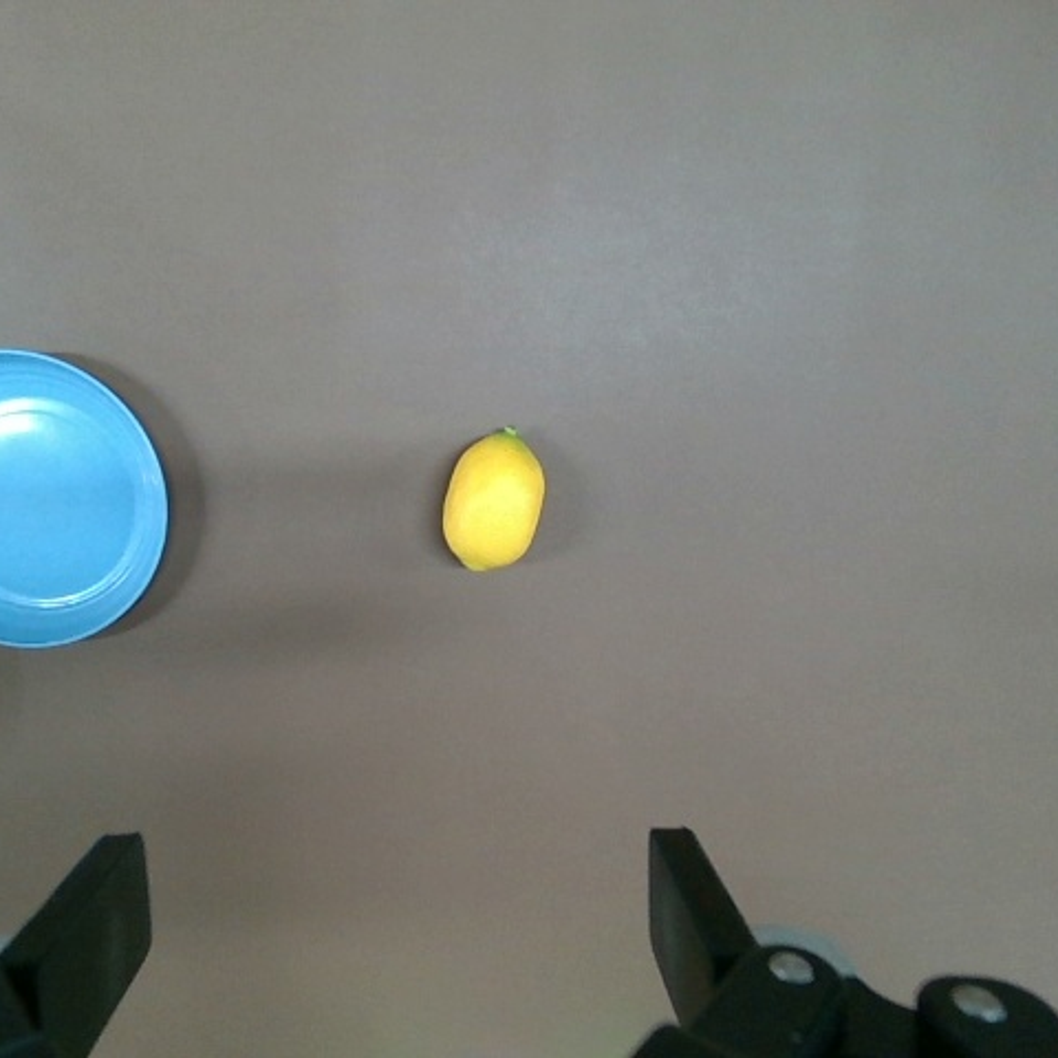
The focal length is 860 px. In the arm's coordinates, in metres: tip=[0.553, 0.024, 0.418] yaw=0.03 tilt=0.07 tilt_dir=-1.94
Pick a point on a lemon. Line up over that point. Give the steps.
Lemon: at (492, 505)
Where the gripper would land: (451, 514)
Error right in the image ≈ 0.025 m
Error up in the image ≈ 0.007 m
Image right, in the arm's axes = (cos(yaw), sin(yaw)) = (cos(0.03), sin(0.03)) = (1.000, 0.030)
Image up, in the arm's axes = (-sin(yaw), cos(yaw)) = (-0.030, 1.000)
Move = error right × image right + error up × image up = 0.025 × (1.000, 0.030) + 0.007 × (-0.030, 1.000) = (0.025, 0.008) m
Goal = tip + move = (0.553, 0.024) + (0.025, 0.008) = (0.578, 0.032) m
Length of the move = √(0.025² + 0.008²) = 0.026 m
Lined up before moving (within 0.02 m)? 0.026 ≥ 0.02, so no
